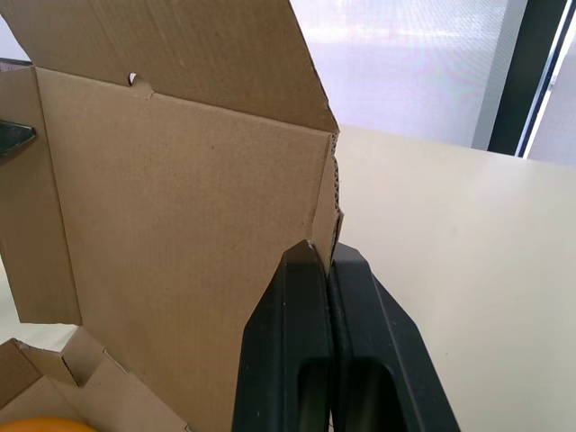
[INFO] greater camera distance (the spot at pixel (543, 79), the spot at pixel (48, 172)): spot at pixel (543, 79)
[INFO] depth reading for the spot at pixel (53, 82) (m): 0.175
[INFO] camera proximity the spot at pixel (56, 132) vs the spot at pixel (273, 292): spot at pixel (273, 292)
[INFO] lens-to-spot at pixel (278, 242) distance (m): 0.113
[INFO] range the spot at pixel (268, 154) to the spot at pixel (56, 132) (m): 0.148
[INFO] range the spot at pixel (273, 292) to the spot at pixel (53, 82) (m): 0.176
[INFO] the spot at pixel (268, 154) depth value (m): 0.105
